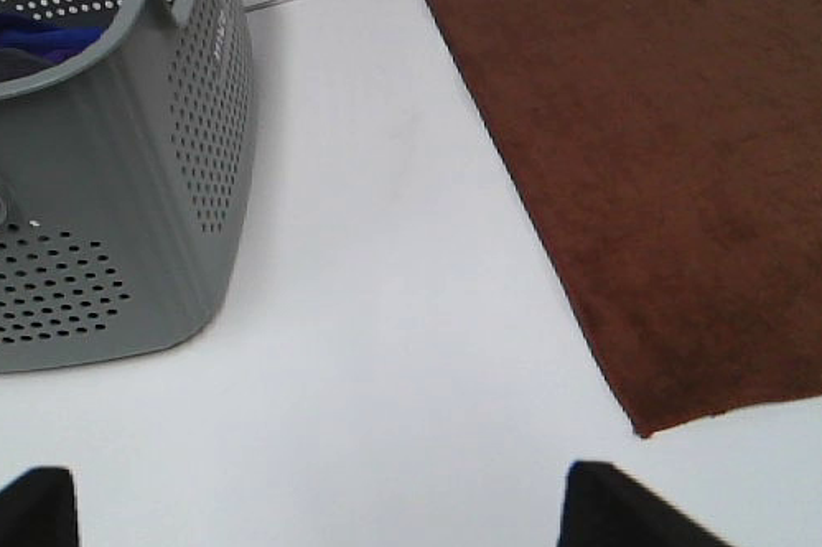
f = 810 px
(1) What up/down adjustment of the end effector, in its own frame, centers it on the basket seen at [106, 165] in millimeters? Just the number. Use signs: + is down.
Solution: -2
(2) Find the left/right offset of the basket relative to the tips of the gripper. Give it in millimeters. Just the number. Use signs: + is left.
Solution: 91
